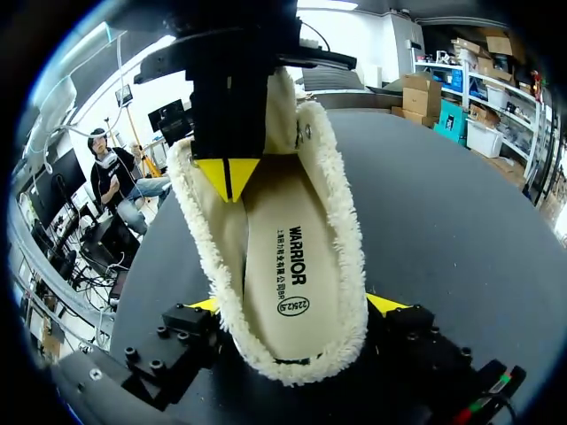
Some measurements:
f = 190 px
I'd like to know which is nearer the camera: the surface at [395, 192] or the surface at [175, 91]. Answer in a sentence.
The surface at [395, 192] is nearer the lens.
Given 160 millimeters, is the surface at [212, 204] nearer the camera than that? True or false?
True
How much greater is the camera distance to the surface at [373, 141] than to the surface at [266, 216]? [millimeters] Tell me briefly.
by 189 millimeters
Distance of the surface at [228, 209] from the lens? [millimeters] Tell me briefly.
Somewhere near 125 millimeters.
